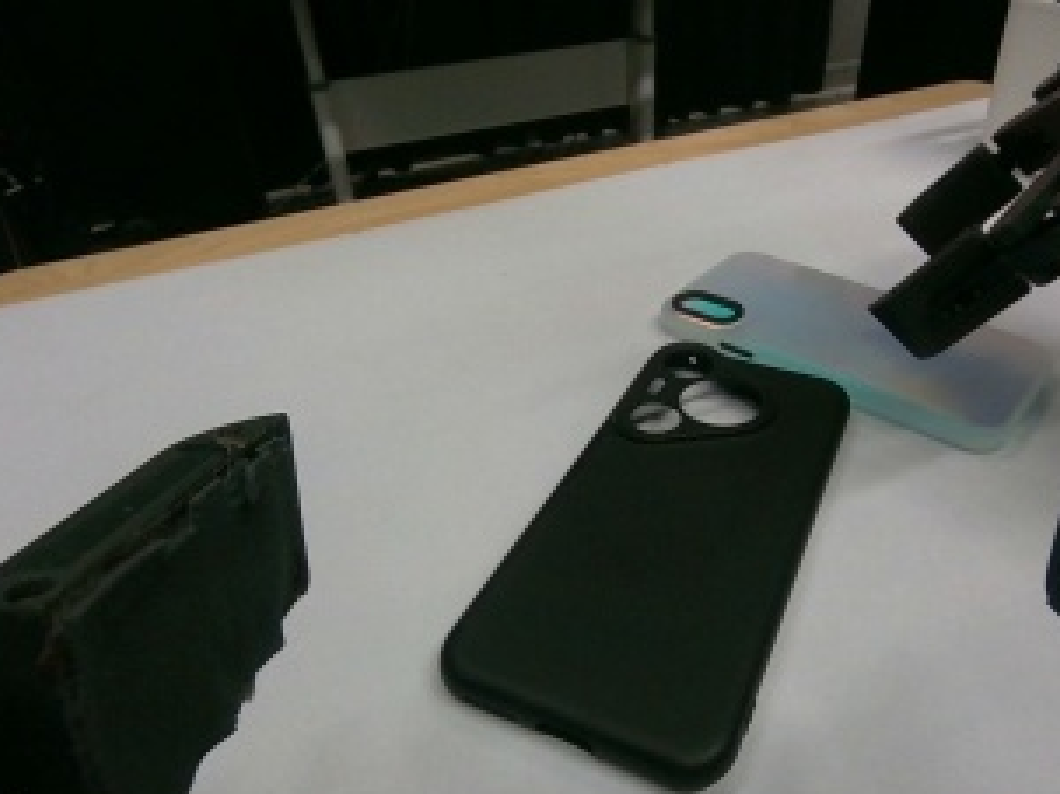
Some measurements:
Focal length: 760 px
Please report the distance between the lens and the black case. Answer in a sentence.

The scene depth at the black case is 215mm.

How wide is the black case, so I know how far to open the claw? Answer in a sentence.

A gripper closing on the black case needs an opening of about 75mm.

